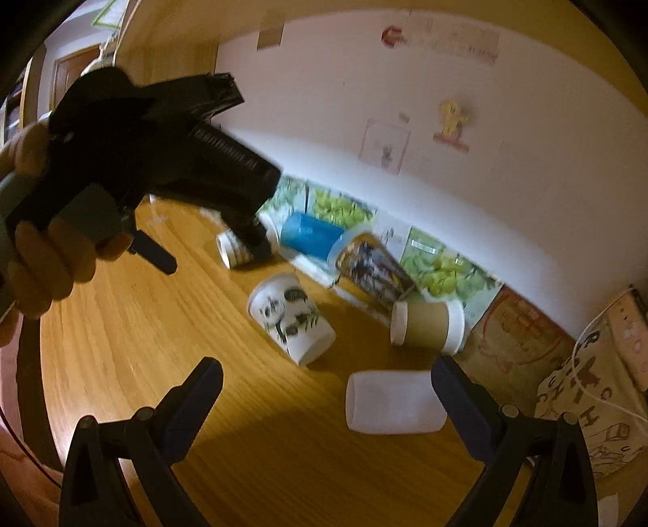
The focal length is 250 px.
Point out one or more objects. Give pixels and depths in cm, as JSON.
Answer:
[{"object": "white wall", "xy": [446, 162], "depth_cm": 26.9}, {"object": "frosted cup", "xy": [393, 403], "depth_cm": 19.4}]

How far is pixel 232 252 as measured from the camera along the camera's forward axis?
34.5cm

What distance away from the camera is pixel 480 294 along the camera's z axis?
30.8cm

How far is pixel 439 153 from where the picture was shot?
26.8 centimetres

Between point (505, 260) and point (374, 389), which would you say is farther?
point (505, 260)

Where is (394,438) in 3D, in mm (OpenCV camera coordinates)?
(68, 156, 214)

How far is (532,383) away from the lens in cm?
27.1

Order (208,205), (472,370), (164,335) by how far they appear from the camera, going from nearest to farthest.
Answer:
(208,205) < (164,335) < (472,370)

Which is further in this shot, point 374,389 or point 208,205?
point 374,389

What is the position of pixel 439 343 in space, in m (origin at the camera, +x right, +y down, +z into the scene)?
(0.132, 0.068, 0.270)

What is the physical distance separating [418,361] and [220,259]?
0.337 meters

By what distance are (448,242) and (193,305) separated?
1.182 feet

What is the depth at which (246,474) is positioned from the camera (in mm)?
167

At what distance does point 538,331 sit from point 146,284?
1.930 ft

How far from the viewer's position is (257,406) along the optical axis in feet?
0.729

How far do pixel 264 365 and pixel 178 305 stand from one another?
0.153 metres

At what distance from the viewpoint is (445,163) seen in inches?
10.64

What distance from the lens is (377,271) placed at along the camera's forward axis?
0.326 metres
